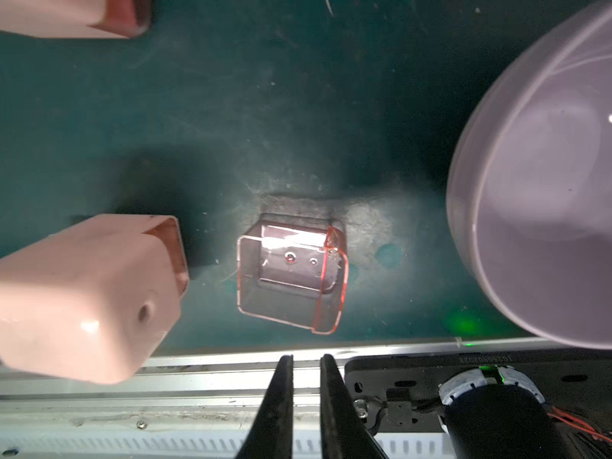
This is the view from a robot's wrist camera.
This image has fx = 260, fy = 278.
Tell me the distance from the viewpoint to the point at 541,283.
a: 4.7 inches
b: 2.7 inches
a
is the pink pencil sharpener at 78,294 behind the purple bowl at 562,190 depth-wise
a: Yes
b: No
b
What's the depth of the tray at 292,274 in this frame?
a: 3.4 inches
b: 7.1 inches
b
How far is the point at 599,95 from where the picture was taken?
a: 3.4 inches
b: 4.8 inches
b
